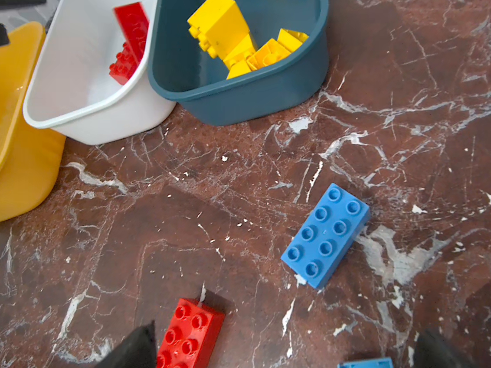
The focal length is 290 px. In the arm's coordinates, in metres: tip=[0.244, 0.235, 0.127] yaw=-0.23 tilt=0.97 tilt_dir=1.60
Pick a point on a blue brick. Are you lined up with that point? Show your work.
Blue brick: at (319, 246)
Going straight down, the gripper lands at: (340, 333)
Gap right in the image ≈ -0.005 m
Gap up in the image ≈ 0.049 m
Image right, in the arm's axes = (cos(yaw), sin(yaw)) = (cos(-0.23), sin(-0.23)) = (0.974, -0.228)
Image up, in the arm's axes = (-sin(yaw), cos(yaw)) = (0.228, 0.974)
Move = gap right × image right + gap up × image up = -0.005 × (0.974, -0.228) + 0.049 × (0.228, 0.974) = (0.006, 0.049) m
Goal = tip + move = (0.244, 0.235) + (0.006, 0.049) = (0.250, 0.284) m
Distance to move = √(0.006² + 0.049²) = 0.049 m
Lined up (within 0.02 m)? 0.049 ≥ 0.02, so no
